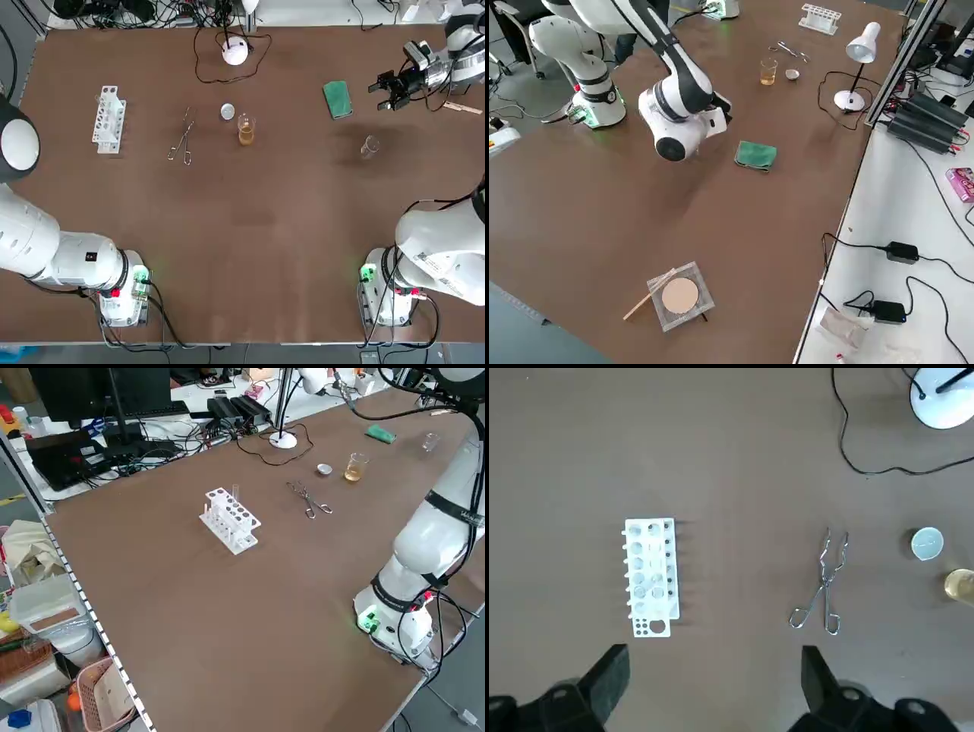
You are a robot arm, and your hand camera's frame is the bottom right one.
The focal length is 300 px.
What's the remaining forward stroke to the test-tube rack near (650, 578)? around 383 millimetres
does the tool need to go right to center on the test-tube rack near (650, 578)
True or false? false
